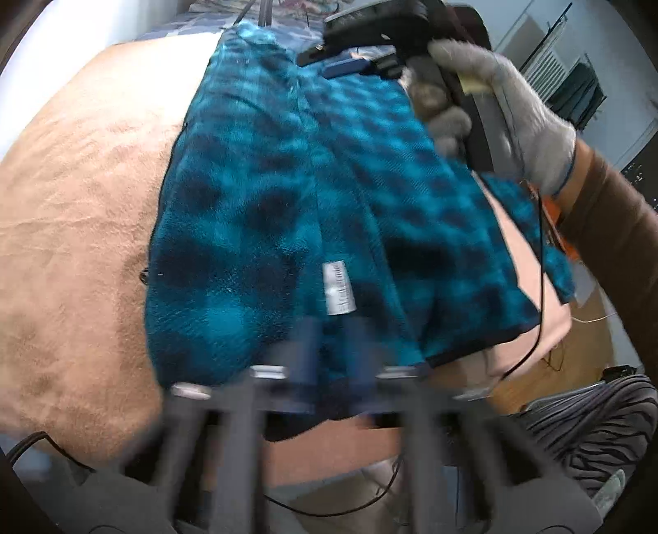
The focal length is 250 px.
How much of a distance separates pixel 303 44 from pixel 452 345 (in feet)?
1.937

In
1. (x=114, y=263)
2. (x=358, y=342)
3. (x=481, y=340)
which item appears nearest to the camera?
(x=358, y=342)

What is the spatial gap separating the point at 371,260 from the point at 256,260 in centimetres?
7.7

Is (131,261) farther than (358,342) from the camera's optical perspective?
Yes

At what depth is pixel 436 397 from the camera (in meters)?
0.063

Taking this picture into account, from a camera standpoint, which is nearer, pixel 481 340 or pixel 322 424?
pixel 322 424

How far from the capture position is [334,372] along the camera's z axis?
12.2cm

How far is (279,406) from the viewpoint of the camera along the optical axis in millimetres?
64

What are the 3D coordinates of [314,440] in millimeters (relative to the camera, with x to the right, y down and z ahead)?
(-10, 113, 128)

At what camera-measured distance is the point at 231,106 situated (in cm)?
19.6

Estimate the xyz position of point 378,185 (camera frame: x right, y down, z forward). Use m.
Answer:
(0.048, -0.073, 0.238)

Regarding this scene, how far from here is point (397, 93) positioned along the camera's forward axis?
0.387m

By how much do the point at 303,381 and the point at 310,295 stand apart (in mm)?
73

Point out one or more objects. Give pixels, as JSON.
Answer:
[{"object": "tan blanket", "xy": [74, 229]}, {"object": "black cable", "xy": [542, 289]}, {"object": "white label", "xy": [339, 287]}]

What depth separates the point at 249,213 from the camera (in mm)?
154

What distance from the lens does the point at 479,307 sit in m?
0.202

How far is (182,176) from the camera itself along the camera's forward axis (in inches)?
5.53

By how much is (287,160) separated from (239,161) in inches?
1.53
